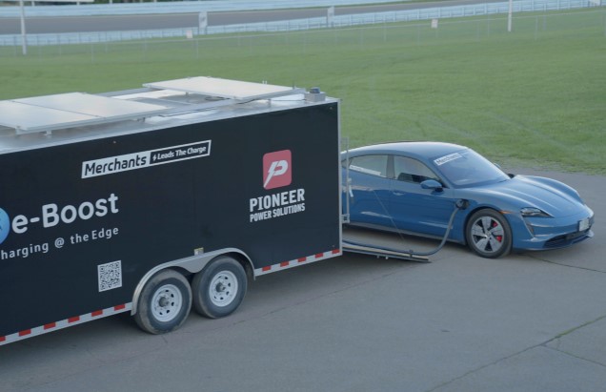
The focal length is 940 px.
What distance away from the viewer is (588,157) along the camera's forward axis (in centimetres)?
1956

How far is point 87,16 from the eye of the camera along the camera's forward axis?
66125 millimetres

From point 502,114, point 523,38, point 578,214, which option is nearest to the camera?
point 578,214

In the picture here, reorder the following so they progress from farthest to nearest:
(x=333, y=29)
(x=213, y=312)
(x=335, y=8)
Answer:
(x=335, y=8)
(x=333, y=29)
(x=213, y=312)

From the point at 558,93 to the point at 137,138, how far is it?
20750 mm

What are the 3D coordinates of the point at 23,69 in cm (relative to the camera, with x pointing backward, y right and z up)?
(-4181, -1248, 565)

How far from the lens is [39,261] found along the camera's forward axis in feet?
28.9

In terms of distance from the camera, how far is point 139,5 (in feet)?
231

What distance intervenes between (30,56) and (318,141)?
3909 cm

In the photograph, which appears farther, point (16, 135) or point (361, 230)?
point (361, 230)

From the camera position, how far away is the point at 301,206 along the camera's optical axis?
11000 millimetres

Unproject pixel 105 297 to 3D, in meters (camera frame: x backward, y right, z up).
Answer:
(-9.35, -1.97, -1.01)

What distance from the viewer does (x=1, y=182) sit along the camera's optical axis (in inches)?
333

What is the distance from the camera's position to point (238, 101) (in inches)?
420

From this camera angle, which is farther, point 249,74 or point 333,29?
point 333,29

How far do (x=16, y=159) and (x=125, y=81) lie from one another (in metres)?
29.1

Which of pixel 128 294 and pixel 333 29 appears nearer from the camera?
pixel 128 294

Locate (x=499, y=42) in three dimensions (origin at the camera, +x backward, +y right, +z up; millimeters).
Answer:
(-43031, 9036, 7045)

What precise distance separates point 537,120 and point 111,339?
16636 mm

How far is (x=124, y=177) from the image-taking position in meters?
9.35

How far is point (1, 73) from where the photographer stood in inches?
1593

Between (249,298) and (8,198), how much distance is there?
3.59 metres

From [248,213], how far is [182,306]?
1268 millimetres
